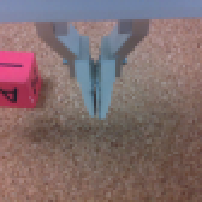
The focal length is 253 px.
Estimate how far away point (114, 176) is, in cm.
18.9
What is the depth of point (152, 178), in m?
0.189
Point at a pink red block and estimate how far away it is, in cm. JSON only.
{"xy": [15, 82], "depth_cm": 19.7}
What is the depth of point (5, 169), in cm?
18.8
